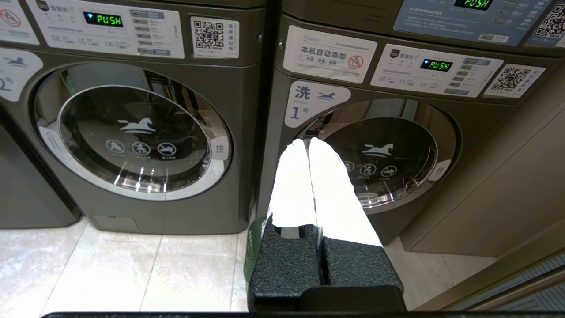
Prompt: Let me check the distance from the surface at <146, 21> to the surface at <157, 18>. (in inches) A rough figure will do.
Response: 1

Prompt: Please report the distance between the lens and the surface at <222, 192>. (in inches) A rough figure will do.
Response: 42

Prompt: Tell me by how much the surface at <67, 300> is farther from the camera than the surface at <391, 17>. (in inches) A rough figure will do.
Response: 19

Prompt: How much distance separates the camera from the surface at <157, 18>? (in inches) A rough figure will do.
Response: 23

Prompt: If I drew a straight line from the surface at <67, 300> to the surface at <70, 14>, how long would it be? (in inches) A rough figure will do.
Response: 40

